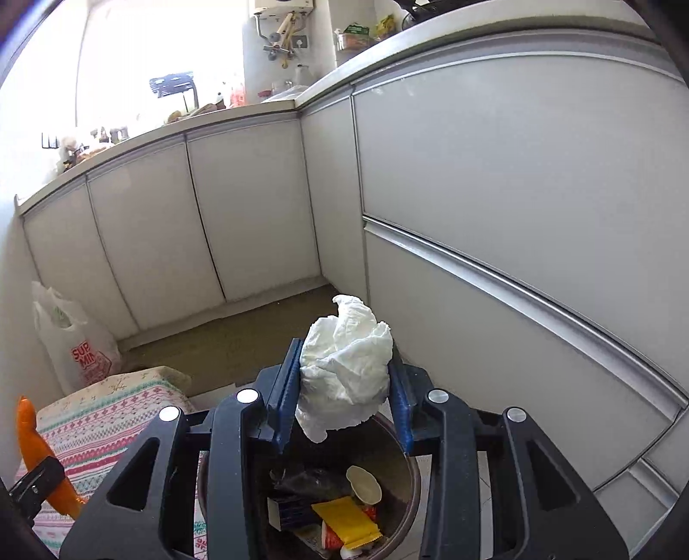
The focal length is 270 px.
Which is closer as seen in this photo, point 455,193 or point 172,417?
point 172,417

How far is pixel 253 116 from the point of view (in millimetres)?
742

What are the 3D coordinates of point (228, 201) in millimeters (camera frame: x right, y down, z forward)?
(-403, -278, 833)

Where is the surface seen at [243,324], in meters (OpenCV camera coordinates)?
(-0.399, 0.169, 0.988)

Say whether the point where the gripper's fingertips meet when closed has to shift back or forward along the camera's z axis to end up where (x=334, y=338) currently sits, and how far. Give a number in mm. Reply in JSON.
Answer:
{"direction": "back", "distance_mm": 27}

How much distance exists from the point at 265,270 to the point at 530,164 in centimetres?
94.0

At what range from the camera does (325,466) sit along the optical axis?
0.406 metres

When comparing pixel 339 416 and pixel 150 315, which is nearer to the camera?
pixel 339 416

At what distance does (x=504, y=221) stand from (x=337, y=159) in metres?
0.506

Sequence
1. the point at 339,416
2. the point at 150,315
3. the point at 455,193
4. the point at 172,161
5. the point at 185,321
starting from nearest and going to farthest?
1. the point at 339,416
2. the point at 455,193
3. the point at 172,161
4. the point at 150,315
5. the point at 185,321

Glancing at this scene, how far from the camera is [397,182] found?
0.482 m

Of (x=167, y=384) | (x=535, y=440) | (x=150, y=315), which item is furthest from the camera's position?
(x=150, y=315)

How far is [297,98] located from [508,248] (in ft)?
2.641

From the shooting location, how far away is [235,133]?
0.745m

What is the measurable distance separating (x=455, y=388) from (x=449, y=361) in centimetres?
6.5

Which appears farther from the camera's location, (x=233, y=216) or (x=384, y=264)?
(x=233, y=216)

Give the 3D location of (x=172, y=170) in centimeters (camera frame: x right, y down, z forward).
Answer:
(-57.4, -37.0, 69.4)

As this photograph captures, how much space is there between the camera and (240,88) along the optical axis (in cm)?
109.1

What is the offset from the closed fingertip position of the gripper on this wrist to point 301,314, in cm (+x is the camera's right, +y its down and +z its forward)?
(-16.9, 9.3, 89.1)

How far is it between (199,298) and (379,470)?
0.873m

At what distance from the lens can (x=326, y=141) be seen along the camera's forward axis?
0.699 metres

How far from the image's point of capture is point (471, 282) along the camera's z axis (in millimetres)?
384

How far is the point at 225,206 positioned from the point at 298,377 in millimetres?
891

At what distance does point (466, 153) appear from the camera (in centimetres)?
31.4

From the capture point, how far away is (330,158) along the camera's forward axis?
71.0 centimetres

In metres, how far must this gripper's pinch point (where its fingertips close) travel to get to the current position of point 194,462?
0.088

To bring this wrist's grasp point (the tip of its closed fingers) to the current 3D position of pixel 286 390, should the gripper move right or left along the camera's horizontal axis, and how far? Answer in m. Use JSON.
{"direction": "left", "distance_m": 0.020}
